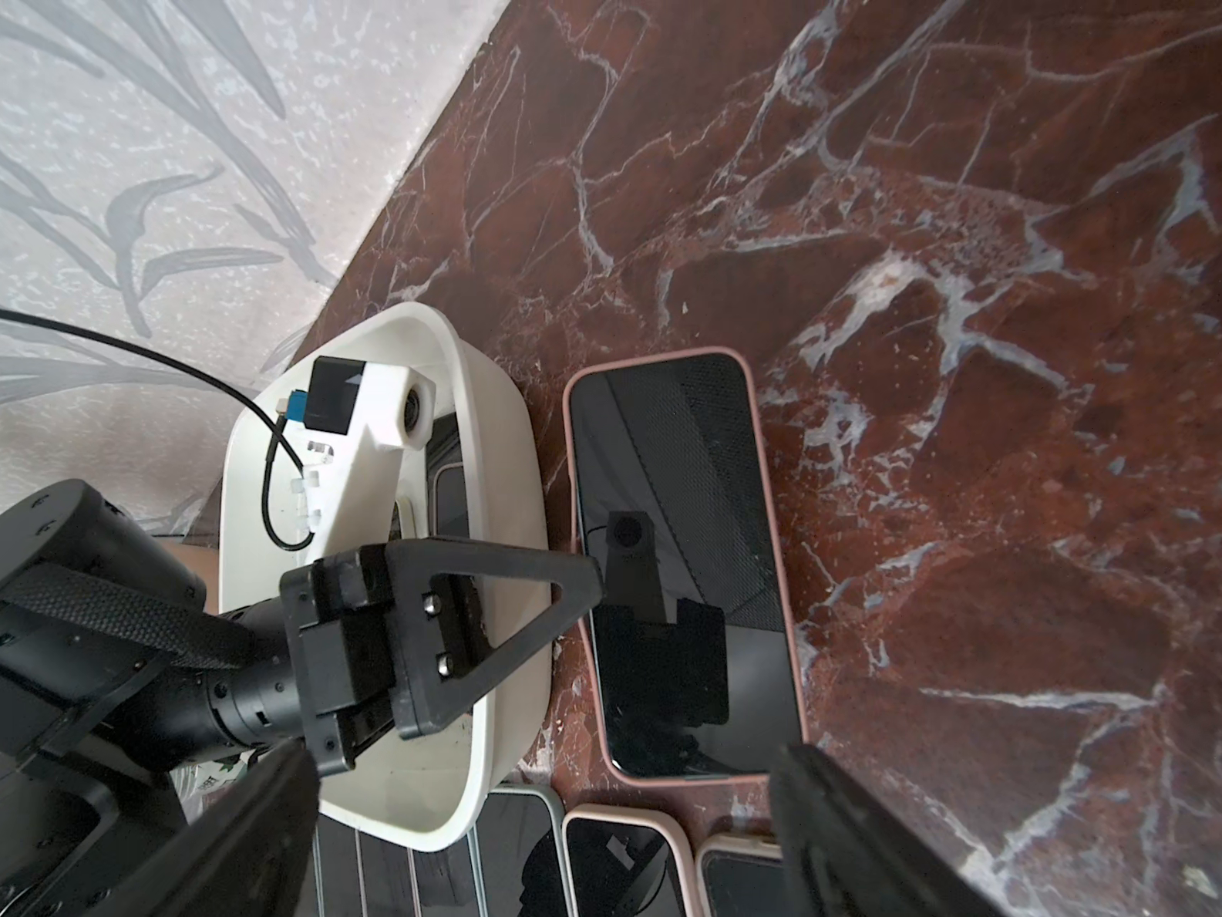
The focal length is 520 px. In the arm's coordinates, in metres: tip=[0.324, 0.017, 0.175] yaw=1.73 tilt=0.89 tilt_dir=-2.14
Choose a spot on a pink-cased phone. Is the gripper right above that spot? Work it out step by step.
Pink-cased phone: at (614, 814)
Spot straight below the gripper: (819, 624)
Gap right in the image ~ -0.100 m
Gap up in the image ~ -0.104 m
Image right, in the arm's axes = (cos(yaw), sin(yaw)) = (cos(1.73), sin(1.73)) = (-0.159, 0.987)
Image up, in the arm's axes = (-sin(yaw), cos(yaw)) = (-0.987, -0.159)
Move = gap right * image right + gap up * image up = -0.100 * (-0.159, 0.987) + (-0.104) * (-0.987, -0.159) = (0.119, -0.082) m
Target = tip + move = (0.324, 0.017) + (0.119, -0.082) = (0.443, -0.065) m
Distance to move = sqrt(0.119**2 + (-0.082)**2) = 0.145 m
Lined up (within 0.02 m)? 0.145 >= 0.02, so no
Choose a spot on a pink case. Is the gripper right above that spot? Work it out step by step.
Pink case: at (742, 779)
Spot straight below the gripper: (819, 624)
Gap right in the image ~ -0.022 m
Gap up in the image ~ -0.054 m
Image right, in the arm's axes = (cos(yaw), sin(yaw)) = (cos(1.73), sin(1.73)) = (-0.159, 0.987)
Image up, in the arm's axes = (-sin(yaw), cos(yaw)) = (-0.987, -0.159)
Move = gap right * image right + gap up * image up = -0.022 * (-0.159, 0.987) + (-0.054) * (-0.987, -0.159) = (0.057, -0.013) m
Target = tip + move = (0.324, 0.017) + (0.057, -0.013) = (0.381, 0.004) m
Distance to move = sqrt(0.057**2 + (-0.013)**2) = 0.058 m
Lined up (within 0.02 m)? 0.058 >= 0.02, so no
